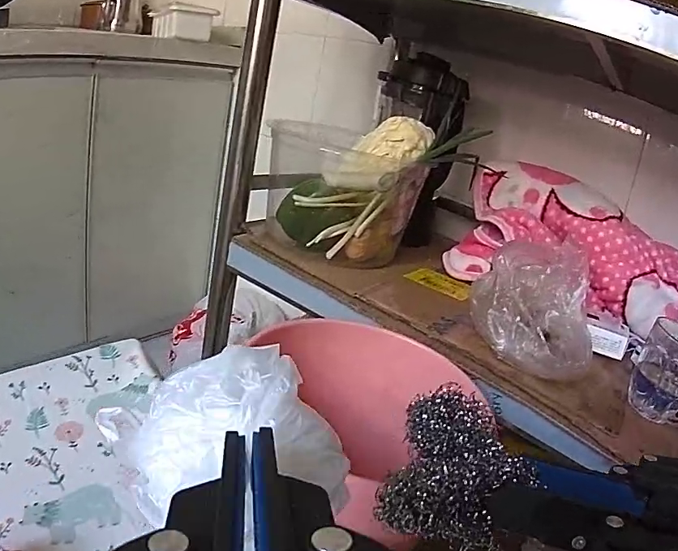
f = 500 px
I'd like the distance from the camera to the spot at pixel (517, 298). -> Approximately 0.458 metres.
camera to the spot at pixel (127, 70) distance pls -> Approximately 0.913 metres.
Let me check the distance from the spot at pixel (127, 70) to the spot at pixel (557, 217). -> Approximately 0.853 metres.
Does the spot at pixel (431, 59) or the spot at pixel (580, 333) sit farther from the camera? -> The spot at pixel (431, 59).
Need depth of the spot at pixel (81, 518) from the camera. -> Approximately 0.254 metres.
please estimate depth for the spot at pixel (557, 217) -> Approximately 0.700 metres.
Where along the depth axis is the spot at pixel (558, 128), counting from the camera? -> Approximately 0.761 metres.
